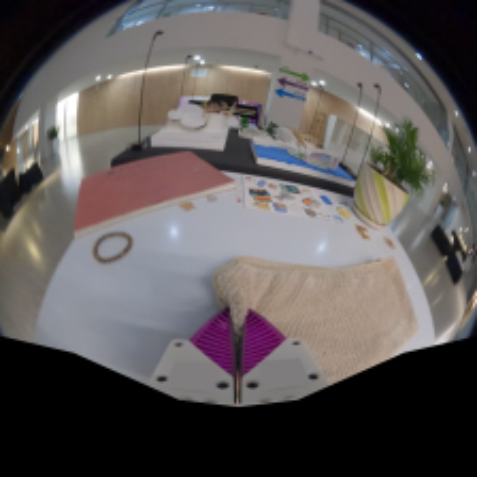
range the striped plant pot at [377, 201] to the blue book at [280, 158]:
42 centimetres
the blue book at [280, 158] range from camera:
67 centimetres
